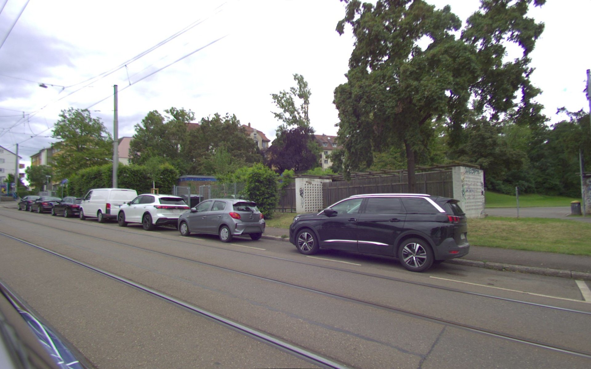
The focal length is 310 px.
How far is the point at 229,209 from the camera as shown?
10.5 meters

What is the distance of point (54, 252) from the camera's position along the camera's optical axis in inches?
319

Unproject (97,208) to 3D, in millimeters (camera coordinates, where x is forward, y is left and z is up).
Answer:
(17501, 11023, -1365)

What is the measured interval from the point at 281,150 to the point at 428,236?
2202 inches

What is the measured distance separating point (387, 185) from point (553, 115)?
8483 mm

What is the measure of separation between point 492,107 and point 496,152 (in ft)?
92.7

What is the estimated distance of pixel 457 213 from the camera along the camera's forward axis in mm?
6333

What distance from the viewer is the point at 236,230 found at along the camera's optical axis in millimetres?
10178

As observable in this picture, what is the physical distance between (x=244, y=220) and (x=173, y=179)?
20.0 meters

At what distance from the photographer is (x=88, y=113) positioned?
39.1 m

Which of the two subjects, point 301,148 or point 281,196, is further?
point 301,148

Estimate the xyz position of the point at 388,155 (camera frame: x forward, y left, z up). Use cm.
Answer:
(2528, -802, 221)

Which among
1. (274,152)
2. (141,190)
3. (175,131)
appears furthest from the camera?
(175,131)

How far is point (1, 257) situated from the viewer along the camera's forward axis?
24.5 feet

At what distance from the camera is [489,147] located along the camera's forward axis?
32723 mm

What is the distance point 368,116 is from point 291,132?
54856 mm

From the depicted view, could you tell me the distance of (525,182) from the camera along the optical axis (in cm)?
7880

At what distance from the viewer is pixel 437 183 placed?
15711 mm

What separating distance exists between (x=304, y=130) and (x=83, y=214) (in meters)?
49.0

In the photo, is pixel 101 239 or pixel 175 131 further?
pixel 175 131

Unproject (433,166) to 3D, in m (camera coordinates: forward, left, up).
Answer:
(15.90, -7.37, 0.88)

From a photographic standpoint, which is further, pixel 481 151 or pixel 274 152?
pixel 274 152

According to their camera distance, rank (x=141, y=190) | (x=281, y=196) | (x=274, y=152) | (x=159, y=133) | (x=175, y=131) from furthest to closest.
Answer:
(x=175, y=131) → (x=274, y=152) → (x=159, y=133) → (x=141, y=190) → (x=281, y=196)
